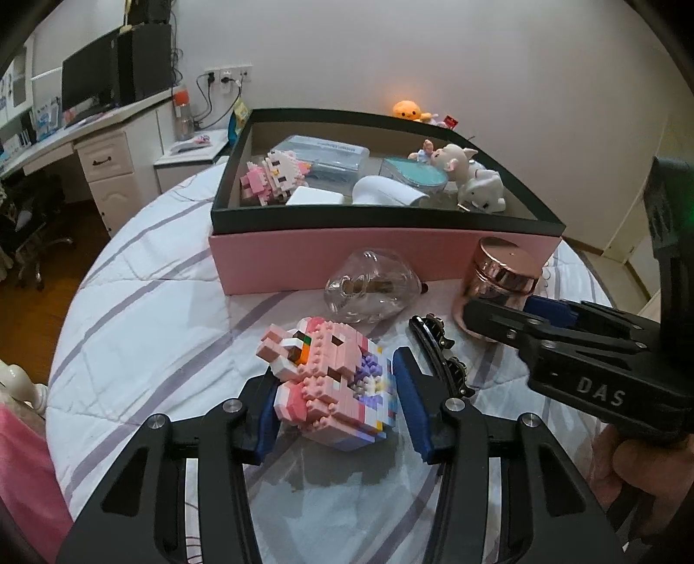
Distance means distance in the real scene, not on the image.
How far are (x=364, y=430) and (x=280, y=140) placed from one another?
12.39 inches

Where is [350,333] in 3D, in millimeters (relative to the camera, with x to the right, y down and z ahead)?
(4, 20, 109)

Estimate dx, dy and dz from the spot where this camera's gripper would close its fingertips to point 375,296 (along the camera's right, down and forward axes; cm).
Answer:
(1.9, -2.9, 1.4)

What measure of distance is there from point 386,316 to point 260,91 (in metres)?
1.335

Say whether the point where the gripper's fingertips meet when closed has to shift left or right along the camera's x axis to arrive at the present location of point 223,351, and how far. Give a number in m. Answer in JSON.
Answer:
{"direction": "left", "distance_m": 0.061}

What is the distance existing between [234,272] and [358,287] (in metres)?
0.068

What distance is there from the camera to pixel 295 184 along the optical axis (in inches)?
7.93

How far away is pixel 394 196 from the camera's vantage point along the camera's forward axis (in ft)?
0.493

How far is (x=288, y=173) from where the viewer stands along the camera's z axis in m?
0.198

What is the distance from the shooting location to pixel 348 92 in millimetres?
1041

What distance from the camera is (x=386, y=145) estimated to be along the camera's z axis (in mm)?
320

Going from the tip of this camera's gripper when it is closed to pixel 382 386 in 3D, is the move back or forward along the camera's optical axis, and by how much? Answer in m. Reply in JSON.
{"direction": "back", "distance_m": 0.026}

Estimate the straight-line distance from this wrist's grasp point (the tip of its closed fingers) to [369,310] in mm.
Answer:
30

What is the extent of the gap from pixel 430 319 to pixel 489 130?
1.573m

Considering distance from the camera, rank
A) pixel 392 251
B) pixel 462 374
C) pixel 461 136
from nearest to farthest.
1. pixel 462 374
2. pixel 392 251
3. pixel 461 136

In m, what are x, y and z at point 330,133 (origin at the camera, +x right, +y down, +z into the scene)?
(-0.012, -0.189, 0.296)

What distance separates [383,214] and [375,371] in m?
0.077

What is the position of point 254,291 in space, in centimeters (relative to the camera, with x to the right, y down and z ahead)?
(-5.1, 0.4, 15.4)

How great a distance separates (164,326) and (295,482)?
0.109 metres

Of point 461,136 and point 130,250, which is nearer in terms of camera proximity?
point 130,250

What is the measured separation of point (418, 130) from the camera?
1.024 feet

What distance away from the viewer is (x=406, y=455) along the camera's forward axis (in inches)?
4.06

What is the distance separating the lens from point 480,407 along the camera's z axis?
0.123 m

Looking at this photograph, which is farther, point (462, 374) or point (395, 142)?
point (395, 142)

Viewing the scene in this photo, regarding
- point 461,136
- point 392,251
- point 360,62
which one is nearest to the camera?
point 392,251

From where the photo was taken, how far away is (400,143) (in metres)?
0.321

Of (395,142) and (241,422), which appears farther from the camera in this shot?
(395,142)
